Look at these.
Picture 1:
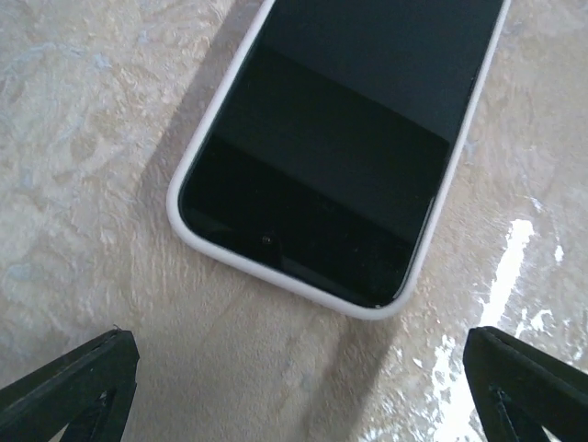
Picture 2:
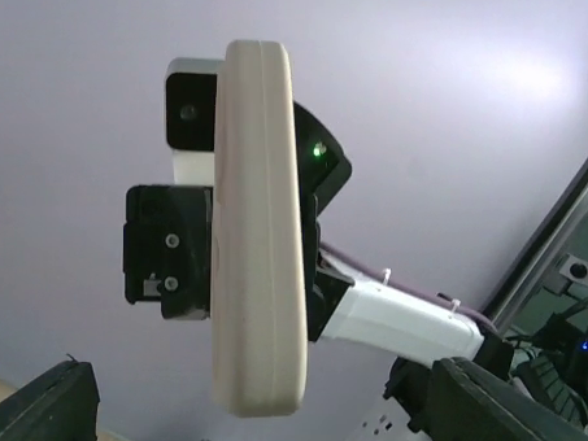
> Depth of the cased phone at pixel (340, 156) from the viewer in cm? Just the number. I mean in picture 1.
10.7
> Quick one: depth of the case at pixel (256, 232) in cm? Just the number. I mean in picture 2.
8.6
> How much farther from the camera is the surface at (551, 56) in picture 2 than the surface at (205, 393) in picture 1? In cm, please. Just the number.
69.3
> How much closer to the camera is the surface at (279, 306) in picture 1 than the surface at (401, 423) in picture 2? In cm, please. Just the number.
40.0
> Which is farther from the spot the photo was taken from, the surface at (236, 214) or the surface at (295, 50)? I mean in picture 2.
surface at (295, 50)
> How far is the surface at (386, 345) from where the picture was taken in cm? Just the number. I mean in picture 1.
11.2
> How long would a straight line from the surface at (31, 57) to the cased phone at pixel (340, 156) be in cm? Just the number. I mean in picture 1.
9.6
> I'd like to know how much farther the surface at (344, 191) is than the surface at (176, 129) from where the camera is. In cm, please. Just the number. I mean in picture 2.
54.4
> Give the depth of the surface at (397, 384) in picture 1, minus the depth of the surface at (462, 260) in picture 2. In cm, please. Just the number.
-73.9
